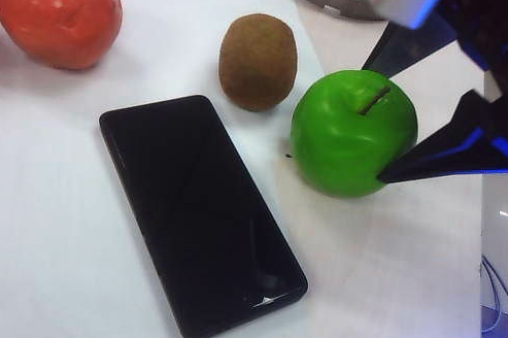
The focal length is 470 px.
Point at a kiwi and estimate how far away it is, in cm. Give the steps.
Location: (259, 62)
Edges: (257, 13), (257, 111)
Span in pixels = 111 - 13 = 98 px
True span ≈ 6.8 cm
Distance from the camera = focal length * true span / span in pixels = 470 * 6.8 / 98 = 32.6 cm
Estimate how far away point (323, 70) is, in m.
0.40
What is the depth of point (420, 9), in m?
0.21
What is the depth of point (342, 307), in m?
0.29
